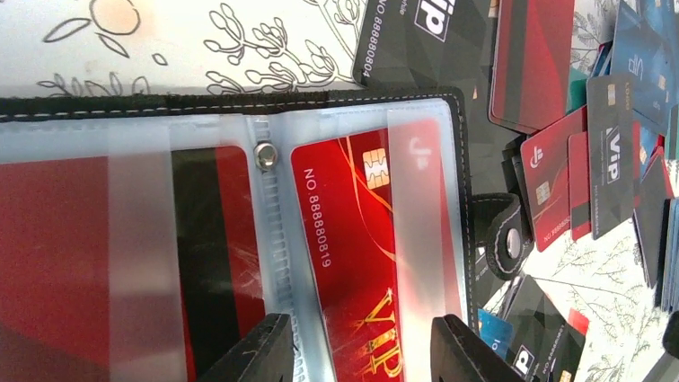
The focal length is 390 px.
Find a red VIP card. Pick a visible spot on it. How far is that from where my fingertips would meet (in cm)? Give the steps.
Where the fingertips would meet: pixel (363, 335), depth ~ 9.5 cm
Red VIP card: pixel (546, 146), depth ~ 17.7 cm
Forward = object depth - fingertip depth = 17.7 - 9.5 = 8.2 cm
Right of the fingertips ~ 8.5 cm
Down from the fingertips ~ -5.6 cm
Total distance = sqrt(forward**2 + right**2 + down**2) = sqrt(8.2**2 + 8.5**2 + (-5.6)**2) = 13.1 cm
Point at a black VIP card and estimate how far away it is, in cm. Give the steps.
Pixel: (610, 88)
Edges: (609, 76), (613, 228)
Size in pixels = sqrt((613 - 609)**2 + (228 - 76)**2) = 152 px
True size ~ 8.6 cm
Depth = focal length * true size / size in pixels = 390 * 8.6 / 152 = 22.1 cm
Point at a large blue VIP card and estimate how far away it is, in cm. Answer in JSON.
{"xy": [641, 52], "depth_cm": 23.6}
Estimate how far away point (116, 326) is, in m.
0.077
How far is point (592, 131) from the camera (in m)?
0.198
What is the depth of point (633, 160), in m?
0.234
